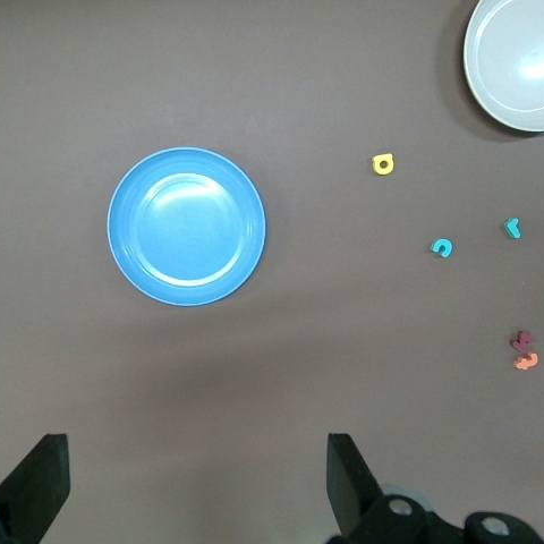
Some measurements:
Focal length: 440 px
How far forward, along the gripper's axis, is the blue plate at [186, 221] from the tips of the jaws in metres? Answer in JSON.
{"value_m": 0.41}
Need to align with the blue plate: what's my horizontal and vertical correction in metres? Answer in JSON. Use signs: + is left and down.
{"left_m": 0.04, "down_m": -0.10}
